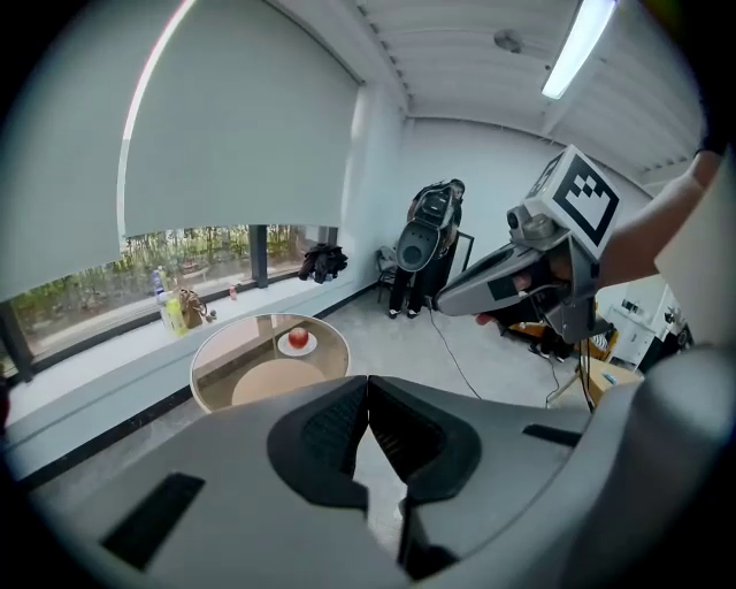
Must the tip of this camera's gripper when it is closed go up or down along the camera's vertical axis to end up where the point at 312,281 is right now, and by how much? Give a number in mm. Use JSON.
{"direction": "up", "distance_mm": 166}

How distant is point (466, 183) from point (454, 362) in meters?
2.407

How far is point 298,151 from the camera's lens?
3.665 ft

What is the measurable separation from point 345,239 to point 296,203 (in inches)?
30.90

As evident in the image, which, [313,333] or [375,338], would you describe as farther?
[375,338]

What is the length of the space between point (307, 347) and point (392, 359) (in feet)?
2.936

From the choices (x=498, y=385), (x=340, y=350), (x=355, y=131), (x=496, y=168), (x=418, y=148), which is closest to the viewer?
(x=340, y=350)

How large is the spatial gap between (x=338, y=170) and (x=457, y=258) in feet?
6.145

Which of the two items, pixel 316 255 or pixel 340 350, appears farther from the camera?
pixel 316 255

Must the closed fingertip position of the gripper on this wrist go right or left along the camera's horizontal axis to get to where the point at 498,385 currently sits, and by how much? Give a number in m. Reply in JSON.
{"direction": "right", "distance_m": 1.092}

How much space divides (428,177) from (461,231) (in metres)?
0.965

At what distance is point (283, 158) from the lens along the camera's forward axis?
3.397 feet

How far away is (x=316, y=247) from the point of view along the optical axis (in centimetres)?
176.3

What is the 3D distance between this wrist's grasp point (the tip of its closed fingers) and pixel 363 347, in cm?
142.9

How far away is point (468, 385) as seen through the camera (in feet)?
3.814

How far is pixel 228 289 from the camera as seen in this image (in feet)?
3.527

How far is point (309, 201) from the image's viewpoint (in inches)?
56.28

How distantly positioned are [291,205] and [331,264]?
0.684 m

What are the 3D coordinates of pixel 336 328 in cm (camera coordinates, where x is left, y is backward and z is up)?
(31.1, -167.1, -35.0)

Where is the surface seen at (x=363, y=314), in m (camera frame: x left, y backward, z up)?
(0.048, -2.015, -0.255)

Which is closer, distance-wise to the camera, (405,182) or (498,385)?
(498,385)

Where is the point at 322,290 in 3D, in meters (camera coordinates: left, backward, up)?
(0.437, -1.640, 0.023)

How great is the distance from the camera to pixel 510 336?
1927 mm

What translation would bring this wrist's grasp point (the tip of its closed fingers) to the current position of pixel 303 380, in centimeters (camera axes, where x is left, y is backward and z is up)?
(23.9, -45.1, -25.8)

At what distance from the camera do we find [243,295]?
1149 mm

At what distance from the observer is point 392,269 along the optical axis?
2433 mm

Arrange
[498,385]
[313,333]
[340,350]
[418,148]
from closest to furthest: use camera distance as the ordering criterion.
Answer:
[340,350] → [313,333] → [498,385] → [418,148]
